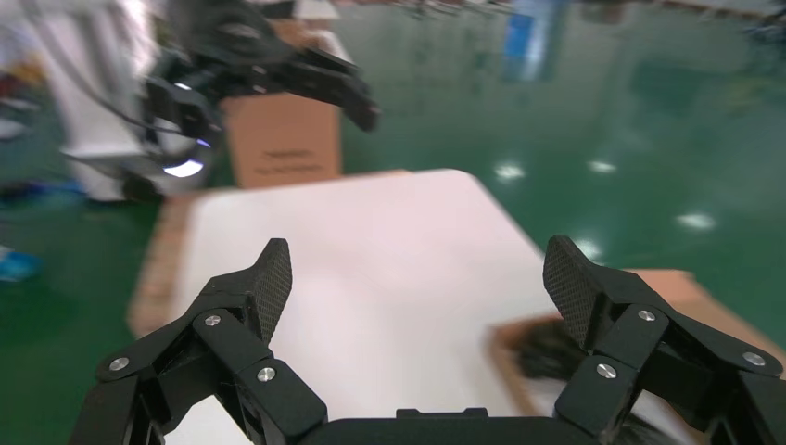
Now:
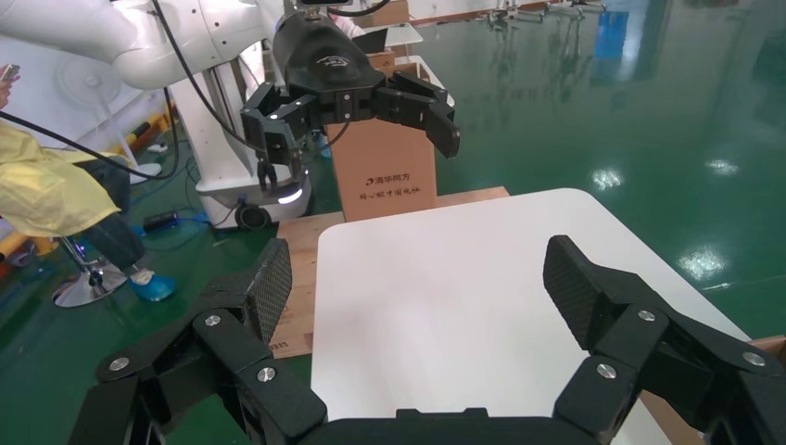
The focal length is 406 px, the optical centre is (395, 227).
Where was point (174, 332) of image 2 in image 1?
on the gripper
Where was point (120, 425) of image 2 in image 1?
on the gripper
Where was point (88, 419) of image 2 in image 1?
on the gripper
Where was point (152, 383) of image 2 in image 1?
on the gripper
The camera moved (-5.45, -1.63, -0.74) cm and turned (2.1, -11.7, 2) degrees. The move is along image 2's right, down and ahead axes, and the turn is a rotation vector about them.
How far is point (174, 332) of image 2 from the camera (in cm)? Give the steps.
In image 1: it moves with the camera, so can't triangulate
Depth by eye ≈ 9.7 cm
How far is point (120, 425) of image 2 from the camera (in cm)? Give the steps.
In image 1: it moves with the camera, so can't triangulate
Depth by eye ≈ 7.3 cm
